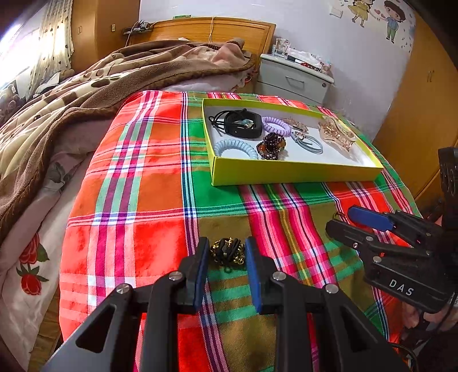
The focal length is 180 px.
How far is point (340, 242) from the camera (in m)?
0.131
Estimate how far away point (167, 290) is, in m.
0.066
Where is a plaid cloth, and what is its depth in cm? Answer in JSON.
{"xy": [149, 195], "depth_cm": 14.8}
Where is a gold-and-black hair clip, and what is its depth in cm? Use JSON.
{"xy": [227, 252], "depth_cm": 12.2}
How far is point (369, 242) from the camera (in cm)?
9.8
